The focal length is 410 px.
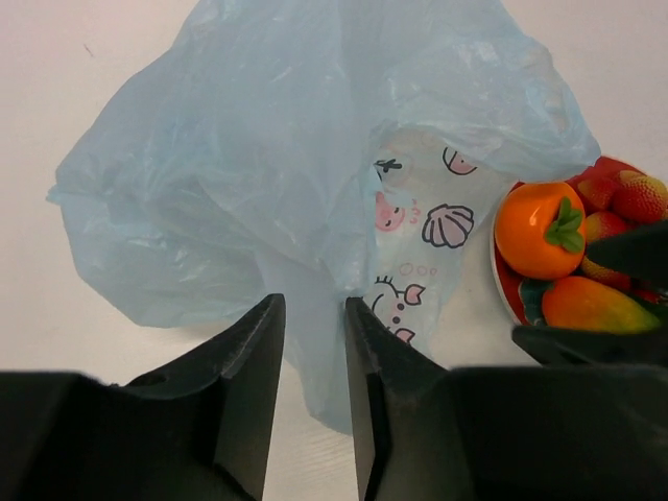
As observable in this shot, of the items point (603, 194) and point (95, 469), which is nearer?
point (95, 469)

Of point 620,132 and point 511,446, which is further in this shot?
point 620,132

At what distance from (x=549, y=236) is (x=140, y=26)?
44.7 centimetres

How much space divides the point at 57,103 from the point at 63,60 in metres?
0.050

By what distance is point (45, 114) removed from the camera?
374mm

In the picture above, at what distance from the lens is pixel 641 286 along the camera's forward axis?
1.088 ft

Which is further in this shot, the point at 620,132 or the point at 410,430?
the point at 620,132

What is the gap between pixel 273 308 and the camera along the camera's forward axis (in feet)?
0.420

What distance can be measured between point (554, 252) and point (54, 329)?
417 mm

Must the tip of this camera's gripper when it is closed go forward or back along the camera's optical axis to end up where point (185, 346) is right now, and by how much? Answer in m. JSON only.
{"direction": "forward", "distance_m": 0.208}

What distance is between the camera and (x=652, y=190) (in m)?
0.343

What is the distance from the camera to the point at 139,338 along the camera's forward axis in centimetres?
35.2

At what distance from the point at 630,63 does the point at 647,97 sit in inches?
1.84

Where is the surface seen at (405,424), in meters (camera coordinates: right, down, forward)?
(0.009, 0.020, 0.048)

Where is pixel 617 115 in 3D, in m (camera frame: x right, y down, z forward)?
(0.319, -0.157, 0.454)

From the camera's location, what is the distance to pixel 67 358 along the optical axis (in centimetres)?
33.7

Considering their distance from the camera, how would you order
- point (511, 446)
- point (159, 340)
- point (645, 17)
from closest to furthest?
point (511, 446) < point (159, 340) < point (645, 17)

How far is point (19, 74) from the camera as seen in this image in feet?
1.243

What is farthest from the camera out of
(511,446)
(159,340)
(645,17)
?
(645,17)

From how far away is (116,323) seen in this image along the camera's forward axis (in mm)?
351

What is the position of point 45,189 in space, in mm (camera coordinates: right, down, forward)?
(-254, -58, 360)

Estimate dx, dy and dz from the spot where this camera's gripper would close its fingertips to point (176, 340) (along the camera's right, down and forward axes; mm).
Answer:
(-130, 57, 207)

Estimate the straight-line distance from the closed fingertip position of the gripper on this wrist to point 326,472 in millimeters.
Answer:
275

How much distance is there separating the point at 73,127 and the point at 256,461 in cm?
39.3

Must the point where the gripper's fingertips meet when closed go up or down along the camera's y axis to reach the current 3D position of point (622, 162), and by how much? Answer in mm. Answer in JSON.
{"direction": "up", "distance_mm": 109}

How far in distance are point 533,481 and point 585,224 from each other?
378 millimetres

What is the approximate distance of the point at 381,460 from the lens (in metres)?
0.060
